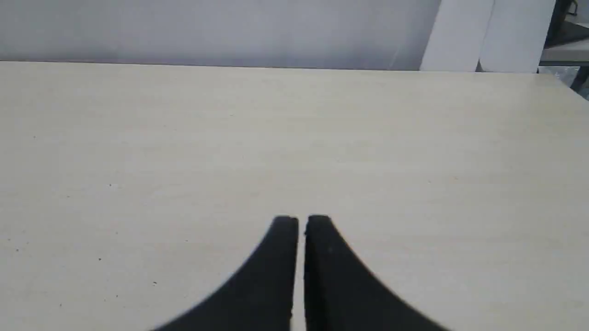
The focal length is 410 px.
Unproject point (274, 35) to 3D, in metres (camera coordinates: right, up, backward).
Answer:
(-0.033, 0.197, -0.679)

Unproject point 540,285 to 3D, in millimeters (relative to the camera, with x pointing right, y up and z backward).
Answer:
(196, -104, -330)

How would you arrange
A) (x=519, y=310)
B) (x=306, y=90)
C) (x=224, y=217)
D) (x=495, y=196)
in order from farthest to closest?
1. (x=306, y=90)
2. (x=495, y=196)
3. (x=224, y=217)
4. (x=519, y=310)

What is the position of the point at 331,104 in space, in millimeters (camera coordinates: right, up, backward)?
(51, 73, -583)

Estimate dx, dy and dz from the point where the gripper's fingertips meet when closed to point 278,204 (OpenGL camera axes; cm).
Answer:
(-1.8, -2.1, -27.2)

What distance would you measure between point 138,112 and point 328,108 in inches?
9.90

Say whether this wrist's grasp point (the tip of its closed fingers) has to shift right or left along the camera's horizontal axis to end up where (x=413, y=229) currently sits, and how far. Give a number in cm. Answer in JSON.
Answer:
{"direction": "right", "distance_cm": 10.6}

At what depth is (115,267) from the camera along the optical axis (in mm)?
320

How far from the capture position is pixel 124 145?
18.29 inches

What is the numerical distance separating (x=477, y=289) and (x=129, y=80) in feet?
1.722

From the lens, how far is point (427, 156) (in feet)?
1.578

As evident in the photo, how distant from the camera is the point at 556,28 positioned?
2.838 feet

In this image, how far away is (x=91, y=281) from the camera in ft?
1.010

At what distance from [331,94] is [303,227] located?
51.6 centimetres

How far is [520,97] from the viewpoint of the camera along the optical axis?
63.9 cm

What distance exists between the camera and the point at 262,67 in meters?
0.709

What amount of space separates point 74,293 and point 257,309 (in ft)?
0.935

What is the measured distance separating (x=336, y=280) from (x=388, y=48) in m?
0.675

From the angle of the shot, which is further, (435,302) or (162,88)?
(162,88)

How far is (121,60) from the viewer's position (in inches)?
26.97

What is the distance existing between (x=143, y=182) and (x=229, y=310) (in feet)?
1.209

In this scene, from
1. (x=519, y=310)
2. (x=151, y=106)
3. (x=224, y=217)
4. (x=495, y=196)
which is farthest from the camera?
(x=151, y=106)

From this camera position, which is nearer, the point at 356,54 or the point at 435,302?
the point at 435,302

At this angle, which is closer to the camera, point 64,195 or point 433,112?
point 64,195

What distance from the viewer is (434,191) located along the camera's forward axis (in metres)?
0.426

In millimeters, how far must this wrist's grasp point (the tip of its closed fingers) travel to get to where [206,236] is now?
249

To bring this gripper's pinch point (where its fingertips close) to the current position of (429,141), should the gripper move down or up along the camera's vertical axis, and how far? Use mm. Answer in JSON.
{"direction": "up", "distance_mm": 43}
